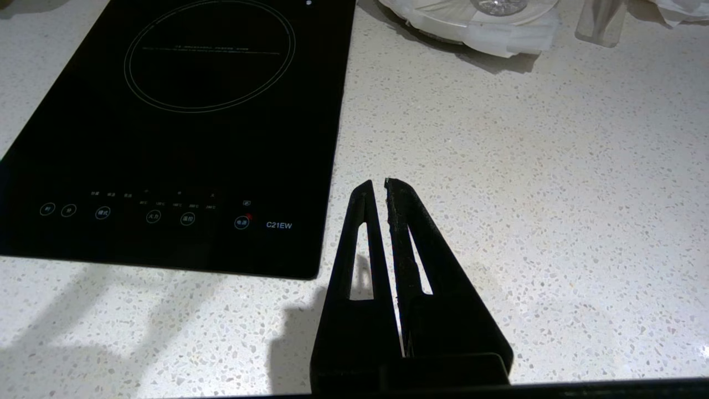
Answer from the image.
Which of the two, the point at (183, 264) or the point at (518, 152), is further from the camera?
The point at (518, 152) is the farther one.
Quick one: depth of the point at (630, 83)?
Close to 37.7cm.
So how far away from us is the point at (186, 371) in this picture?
Looks like 24.8cm.
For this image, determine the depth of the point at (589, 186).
That's 31.7cm.
